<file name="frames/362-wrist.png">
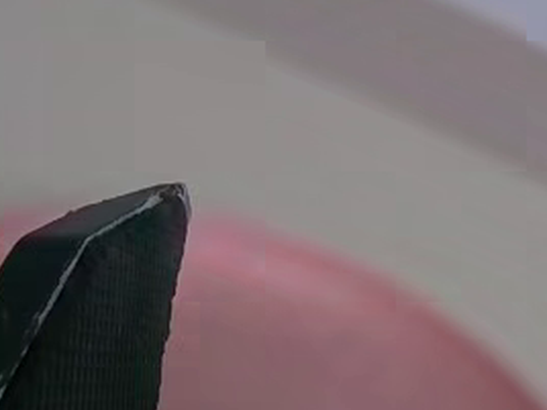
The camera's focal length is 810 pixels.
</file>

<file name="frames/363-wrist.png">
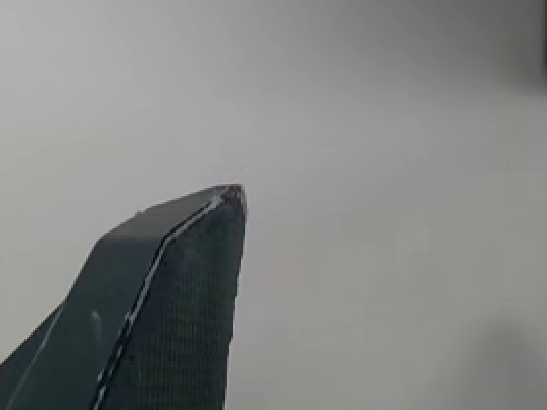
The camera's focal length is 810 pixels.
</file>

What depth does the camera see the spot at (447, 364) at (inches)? 4.6 in
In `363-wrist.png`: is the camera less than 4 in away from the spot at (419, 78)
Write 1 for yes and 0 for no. 0
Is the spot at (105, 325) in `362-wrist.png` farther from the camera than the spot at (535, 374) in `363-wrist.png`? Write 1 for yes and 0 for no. 0
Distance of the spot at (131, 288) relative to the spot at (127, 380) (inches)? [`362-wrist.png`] 0.4 in
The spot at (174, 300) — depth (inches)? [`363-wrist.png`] 3.1 in
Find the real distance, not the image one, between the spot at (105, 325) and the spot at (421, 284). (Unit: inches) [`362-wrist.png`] 9.1 in
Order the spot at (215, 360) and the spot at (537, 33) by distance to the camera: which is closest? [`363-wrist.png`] the spot at (215, 360)
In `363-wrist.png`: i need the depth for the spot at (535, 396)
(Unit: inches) 4.4 in
